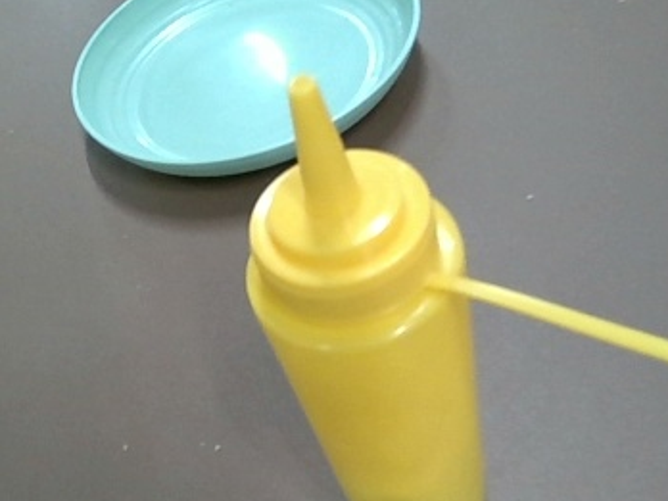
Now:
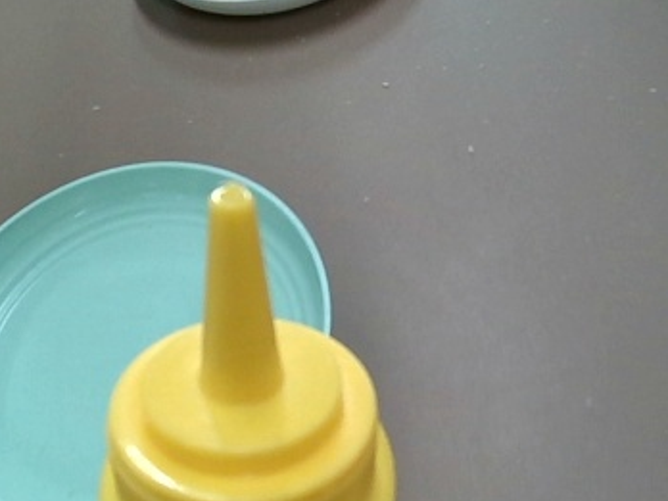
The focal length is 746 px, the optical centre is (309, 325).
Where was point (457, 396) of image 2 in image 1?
[522, 25]
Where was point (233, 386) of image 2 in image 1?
moved
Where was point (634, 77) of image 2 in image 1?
out of view
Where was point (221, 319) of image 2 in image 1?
moved
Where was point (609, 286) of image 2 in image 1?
out of view
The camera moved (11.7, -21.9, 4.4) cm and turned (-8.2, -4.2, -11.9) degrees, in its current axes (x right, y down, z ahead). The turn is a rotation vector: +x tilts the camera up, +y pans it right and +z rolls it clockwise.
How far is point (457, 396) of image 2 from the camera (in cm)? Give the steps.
Same point in image 1: (522, 25)
Lens distortion: small
Corrected for the turn = (522, 25) rotated by (8.2, 4.2, 11.9) degrees = (675, -54)
Disparity in y = -54 - 396 = -450 px
Pixels from centre = -54 - 325 = -379 px
Depth = (focal length * move down - pixels from centre * move ahead) / disparity = (746 * (-21.9) - (-379) * 4.4) / (-450) = (-16337.4 - (-1667.6)) / (-450) = -14669.8 / (-450) = 32.6 cm
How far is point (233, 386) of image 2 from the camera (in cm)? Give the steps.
Same point in image 1: it moved, so can't triangulate
Depth: about 10.0 cm
